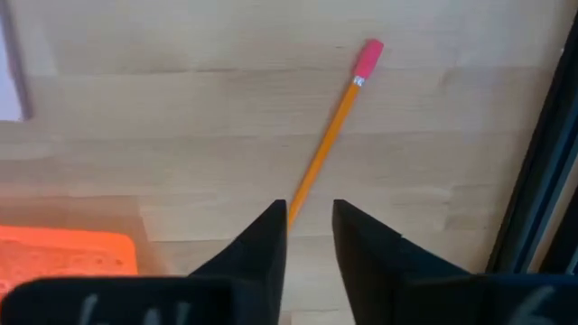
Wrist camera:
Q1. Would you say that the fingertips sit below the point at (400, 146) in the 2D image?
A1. yes

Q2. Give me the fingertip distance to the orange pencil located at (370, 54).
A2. ~13.3 cm

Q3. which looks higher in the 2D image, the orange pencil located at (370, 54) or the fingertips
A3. the orange pencil located at (370, 54)

